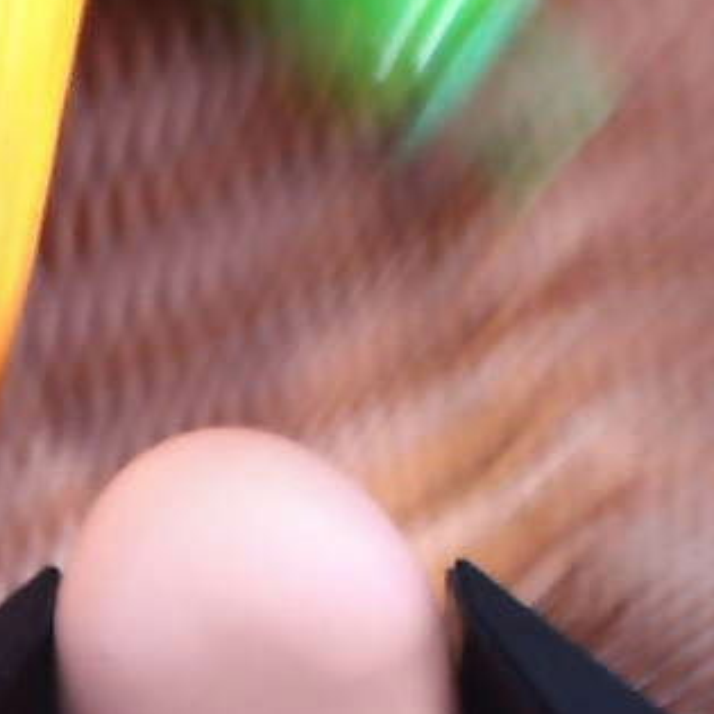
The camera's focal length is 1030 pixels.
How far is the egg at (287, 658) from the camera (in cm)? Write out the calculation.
Actual size ~ 4.0 cm
Opposite edges: (60, 658), (447, 658)
Size in the image = 447 - 60 = 387 px
Depth = focal length * actual size / size in the image = 1030 * 4.0 / 387 = 10.6 cm
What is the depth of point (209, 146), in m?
0.168
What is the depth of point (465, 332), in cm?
18.0
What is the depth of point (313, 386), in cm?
17.7
